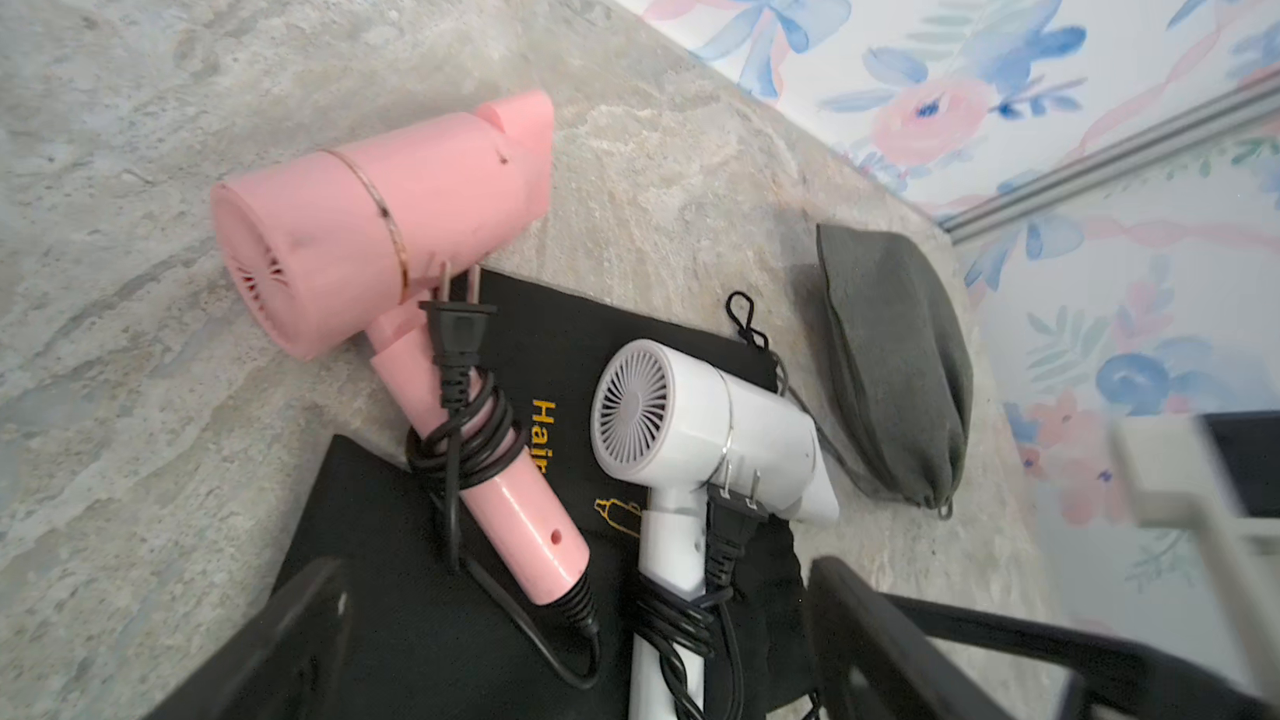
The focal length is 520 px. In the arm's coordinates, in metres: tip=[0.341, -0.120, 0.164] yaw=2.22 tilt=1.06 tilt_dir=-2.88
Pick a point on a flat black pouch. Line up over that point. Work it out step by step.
Flat black pouch: pixel (376, 616)
Spot straight below the gripper: (371, 576)
Offset right in the picture ≈ 0.005 m
Offset up in the picture ≈ -0.014 m
Picture right, in the arm's axes = (cos(yaw), sin(yaw)) = (cos(2.22), sin(2.22)) = (-0.605, 0.797)
Picture up, in the arm's axes = (-sin(yaw), cos(yaw)) = (-0.797, -0.605)
Move = offset right * picture right + offset up * picture up = 0.005 * (-0.605, 0.797) + (-0.014) * (-0.797, -0.605) = (0.008, 0.012) m
Target = tip + move = (0.341, -0.120) + (0.008, 0.012) = (0.349, -0.108) m
Length of the move = sqrt(0.008^2 + 0.012^2) = 0.014 m
Lined up already (within 0.02 m)? 0.014 < 0.02, so yes
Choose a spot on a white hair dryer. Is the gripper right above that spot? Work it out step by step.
White hair dryer: pixel (707, 429)
Spot straight below the gripper: (371, 576)
Offset right in the picture ≈ 0.131 m
Offset up in the picture ≈ 0.057 m
Picture right, in the arm's axes = (cos(yaw), sin(yaw)) = (cos(2.22), sin(2.22)) = (-0.605, 0.797)
Picture up, in the arm's axes = (-sin(yaw), cos(yaw)) = (-0.797, -0.605)
Move = offset right * picture right + offset up * picture up = 0.131 * (-0.605, 0.797) + 0.057 * (-0.797, -0.605) = (-0.125, 0.070) m
Target = tip + move = (0.341, -0.120) + (-0.125, 0.070) = (0.216, -0.050) m
Length of the move = sqrt((-0.125)^2 + 0.070^2) = 0.143 m
Lined up (within 0.02 m)? 0.143 >= 0.02, so no
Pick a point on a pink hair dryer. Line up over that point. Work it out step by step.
Pink hair dryer: pixel (376, 221)
Spot straight below the gripper: (371, 576)
Offset right in the picture ≈ -0.032 m
Offset up in the picture ≈ 0.106 m
Picture right, in the arm's axes = (cos(yaw), sin(yaw)) = (cos(2.22), sin(2.22)) = (-0.605, 0.797)
Picture up, in the arm's axes = (-sin(yaw), cos(yaw)) = (-0.797, -0.605)
Move = offset right * picture right + offset up * picture up = -0.032 * (-0.605, 0.797) + 0.106 * (-0.797, -0.605) = (-0.065, -0.090) m
Target = tip + move = (0.341, -0.120) + (-0.065, -0.090) = (0.276, -0.210) m
Length of the move = sqrt((-0.065)^2 + (-0.090)^2) = 0.111 m
Lined up already (within 0.02 m)? 0.111 >= 0.02, so no
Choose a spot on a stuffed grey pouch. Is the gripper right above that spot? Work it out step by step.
Stuffed grey pouch: pixel (895, 357)
Spot straight below the gripper: (371, 576)
Offset right in the picture ≈ 0.370 m
Offset up in the picture ≈ 0.141 m
Picture right, in the arm's axes = (cos(yaw), sin(yaw)) = (cos(2.22), sin(2.22)) = (-0.605, 0.797)
Picture up, in the arm's axes = (-sin(yaw), cos(yaw)) = (-0.797, -0.605)
Move = offset right * picture right + offset up * picture up = 0.370 * (-0.605, 0.797) + 0.141 * (-0.797, -0.605) = (-0.336, 0.210) m
Target = tip + move = (0.341, -0.120) + (-0.336, 0.210) = (0.005, 0.090) m
Length of the move = sqrt((-0.336)^2 + 0.210^2) = 0.396 m
Lined up (within 0.02 m)? 0.396 >= 0.02, so no
